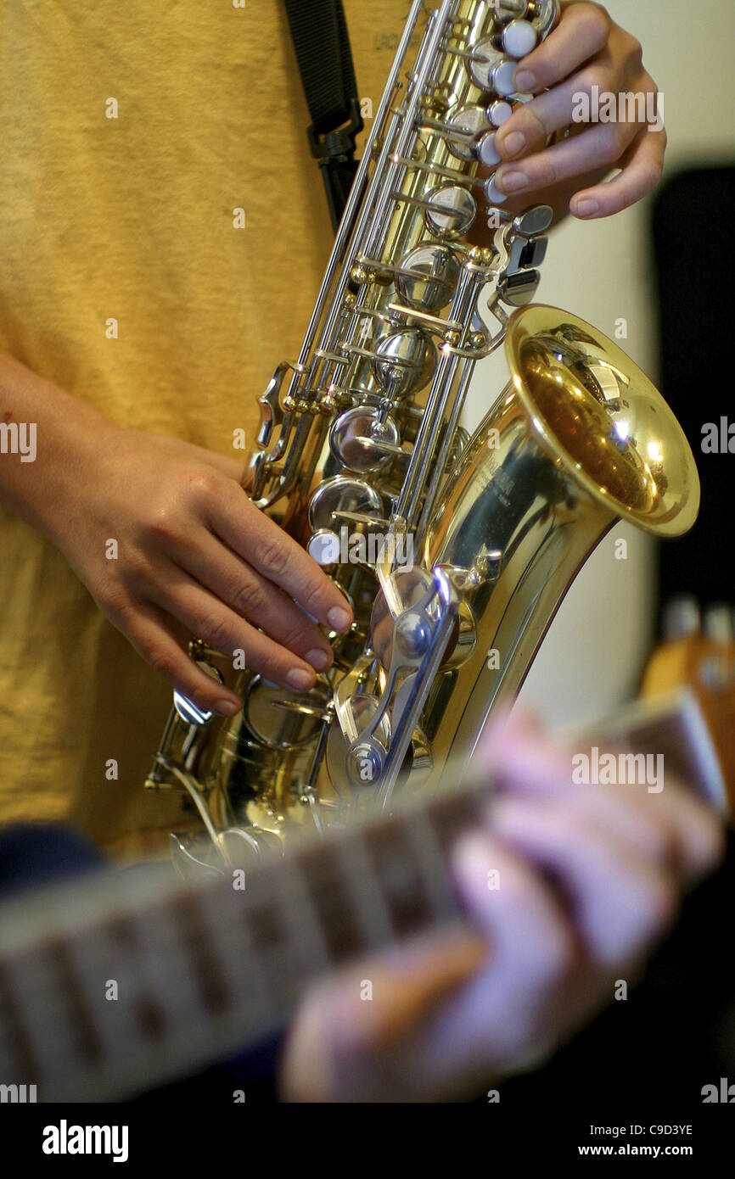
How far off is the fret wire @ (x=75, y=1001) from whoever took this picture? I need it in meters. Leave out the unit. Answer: 0.523
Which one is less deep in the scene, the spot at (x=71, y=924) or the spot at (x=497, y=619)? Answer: spot at (x=71, y=924)
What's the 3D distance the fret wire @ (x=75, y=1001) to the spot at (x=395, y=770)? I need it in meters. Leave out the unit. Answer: 0.217
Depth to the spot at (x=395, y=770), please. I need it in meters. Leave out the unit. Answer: 0.686
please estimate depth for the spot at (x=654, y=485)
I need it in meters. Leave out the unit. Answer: 0.730
